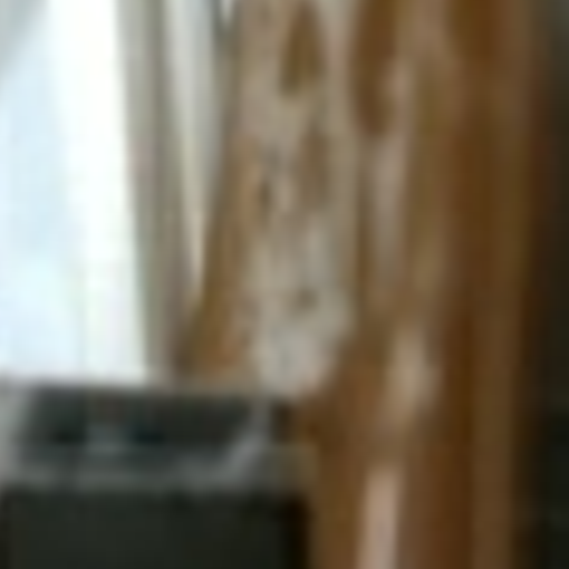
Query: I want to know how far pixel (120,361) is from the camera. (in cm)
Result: Roughly 10.1 cm.
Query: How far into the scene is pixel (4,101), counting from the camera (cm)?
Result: Roughly 12.5 cm.
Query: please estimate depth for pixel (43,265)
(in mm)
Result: Roughly 130 mm.
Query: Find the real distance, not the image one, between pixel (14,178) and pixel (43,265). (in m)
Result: Roughly 0.009 m.
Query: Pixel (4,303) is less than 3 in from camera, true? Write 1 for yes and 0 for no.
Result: 0
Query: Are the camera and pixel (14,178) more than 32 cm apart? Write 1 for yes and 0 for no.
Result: 0
